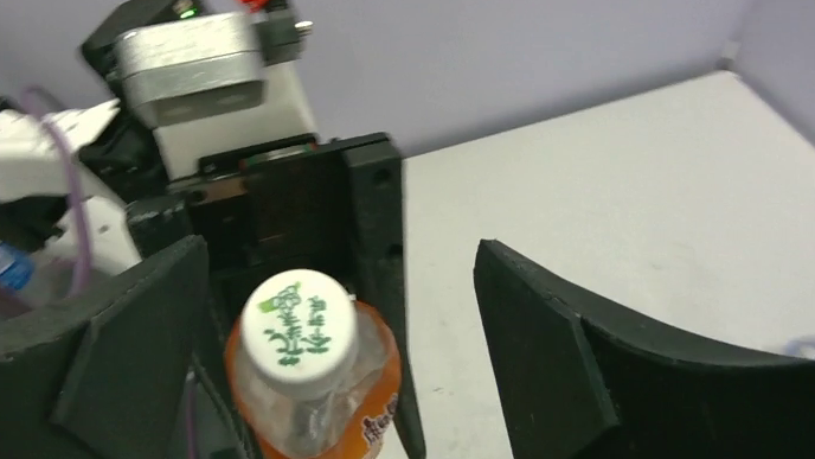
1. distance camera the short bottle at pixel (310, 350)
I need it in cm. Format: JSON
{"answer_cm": 12.7}
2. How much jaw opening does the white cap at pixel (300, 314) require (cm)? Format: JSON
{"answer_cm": 2.9}
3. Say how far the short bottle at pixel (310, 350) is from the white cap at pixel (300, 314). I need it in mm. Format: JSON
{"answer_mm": 9}
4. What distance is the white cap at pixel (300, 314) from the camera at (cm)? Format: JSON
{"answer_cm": 13.1}
